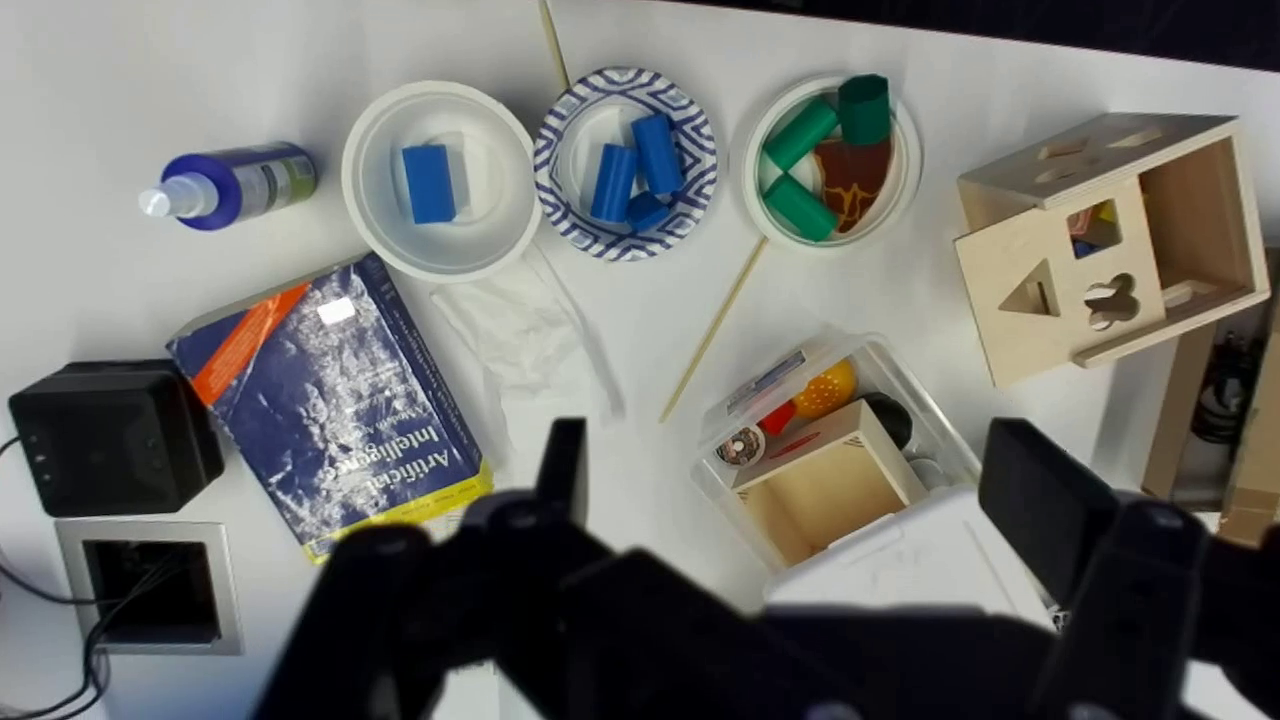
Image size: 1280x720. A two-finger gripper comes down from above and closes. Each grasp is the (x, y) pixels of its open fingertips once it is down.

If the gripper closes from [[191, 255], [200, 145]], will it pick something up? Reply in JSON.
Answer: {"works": true}

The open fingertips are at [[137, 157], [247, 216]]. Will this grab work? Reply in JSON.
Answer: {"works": true}

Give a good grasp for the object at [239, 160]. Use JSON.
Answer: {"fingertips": [[180, 151], [207, 243]]}

